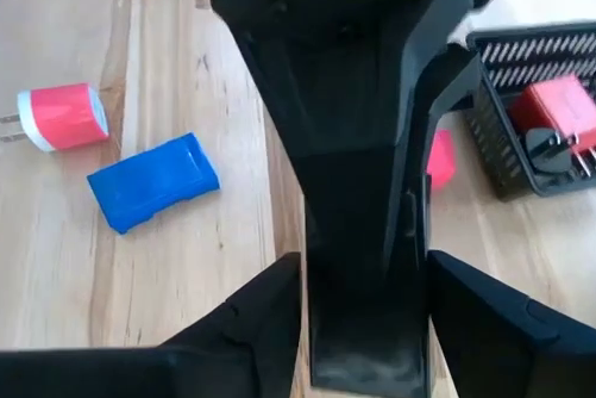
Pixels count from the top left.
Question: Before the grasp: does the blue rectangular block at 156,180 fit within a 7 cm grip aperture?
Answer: yep

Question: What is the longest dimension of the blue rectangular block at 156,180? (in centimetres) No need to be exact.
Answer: 6

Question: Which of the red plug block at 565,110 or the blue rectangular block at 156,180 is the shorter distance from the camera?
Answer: blue rectangular block

